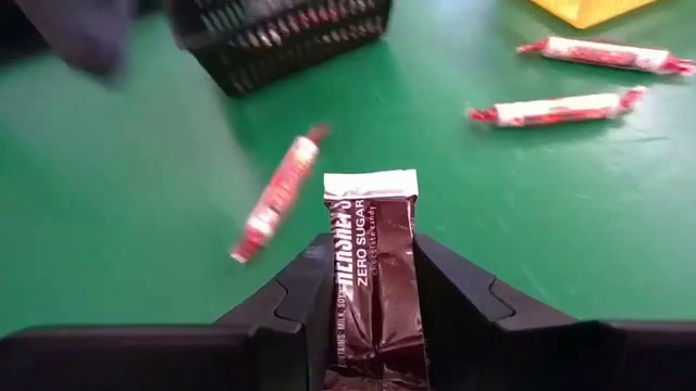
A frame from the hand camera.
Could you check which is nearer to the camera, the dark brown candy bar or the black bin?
The dark brown candy bar.

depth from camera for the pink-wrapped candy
18.9 cm.

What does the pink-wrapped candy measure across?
1.8 cm.

